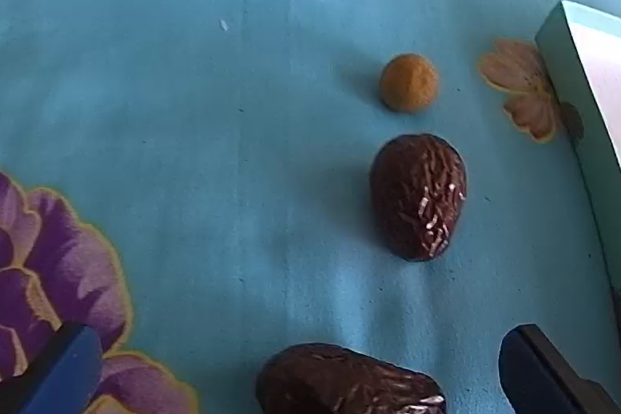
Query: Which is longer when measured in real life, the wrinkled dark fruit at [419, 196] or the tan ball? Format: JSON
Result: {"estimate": "wrinkled dark fruit"}
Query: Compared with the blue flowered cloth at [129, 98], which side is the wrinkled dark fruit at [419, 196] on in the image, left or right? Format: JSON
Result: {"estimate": "right"}
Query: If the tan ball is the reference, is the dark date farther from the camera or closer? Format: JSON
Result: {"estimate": "closer"}
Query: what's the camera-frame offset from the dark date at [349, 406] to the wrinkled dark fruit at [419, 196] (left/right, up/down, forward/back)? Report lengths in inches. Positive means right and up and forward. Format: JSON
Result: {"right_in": 1.1, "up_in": 2.0, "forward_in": 1.9}
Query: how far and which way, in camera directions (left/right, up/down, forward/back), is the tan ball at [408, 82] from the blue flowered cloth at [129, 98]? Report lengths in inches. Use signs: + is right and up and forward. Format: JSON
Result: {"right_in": 4.4, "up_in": 0.3, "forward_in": 0.4}
